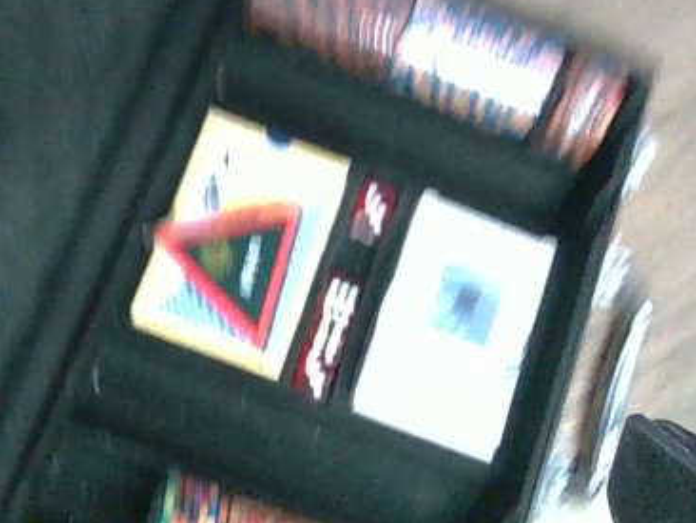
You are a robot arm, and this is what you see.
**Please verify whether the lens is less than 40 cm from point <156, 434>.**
yes

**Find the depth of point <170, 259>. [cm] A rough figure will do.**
It's 30 cm away.

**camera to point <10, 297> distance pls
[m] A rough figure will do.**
It's about 0.26 m away.

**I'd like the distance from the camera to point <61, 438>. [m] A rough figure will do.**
0.30 m or so.

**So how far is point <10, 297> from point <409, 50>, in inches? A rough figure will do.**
approx 8 in

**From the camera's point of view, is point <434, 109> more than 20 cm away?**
yes

